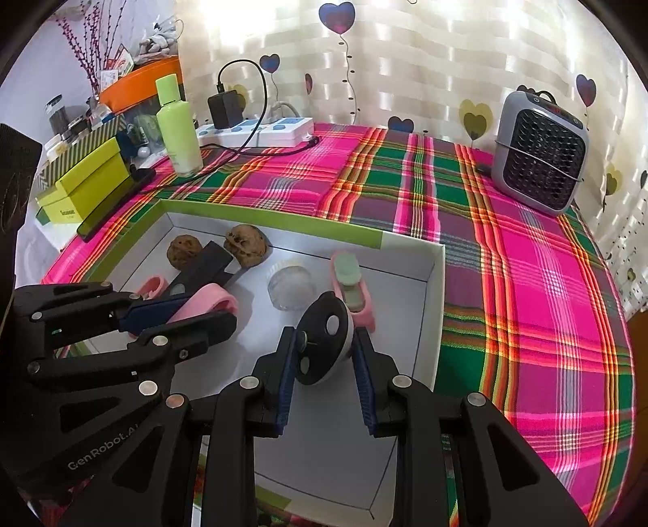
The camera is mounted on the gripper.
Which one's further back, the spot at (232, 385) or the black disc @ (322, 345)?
black disc @ (322, 345)
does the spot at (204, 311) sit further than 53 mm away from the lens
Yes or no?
yes
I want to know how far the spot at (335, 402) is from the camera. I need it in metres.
0.114
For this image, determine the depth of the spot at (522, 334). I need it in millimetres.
123
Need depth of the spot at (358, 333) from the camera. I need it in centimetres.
10.6
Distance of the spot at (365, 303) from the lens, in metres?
0.128
